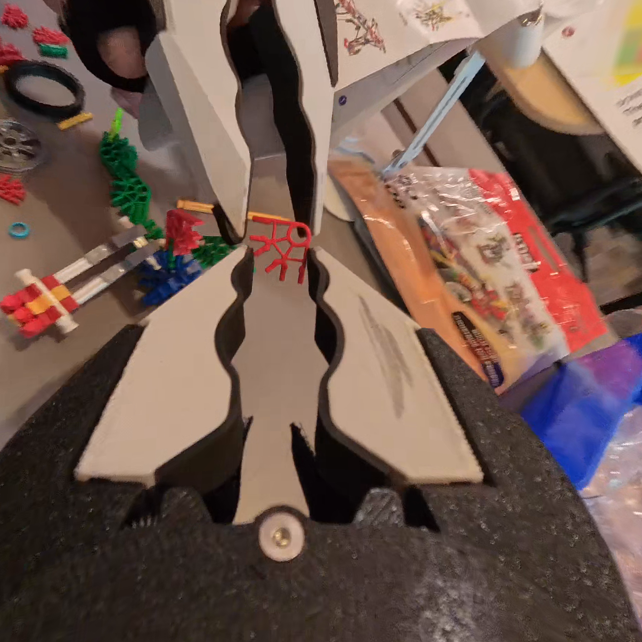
camera range to the surface at x=374, y=25: 8.1 inches
depth to the surface at x=59, y=474: 2.4 inches
depth order the surface at x=225, y=8 vs the surface at x=594, y=262 - farther: the surface at x=594, y=262
nearer to lens (the surface at x=389, y=409 / the surface at x=339, y=175): the surface at x=389, y=409
the surface at x=628, y=489 distance to camera: 12.6 inches
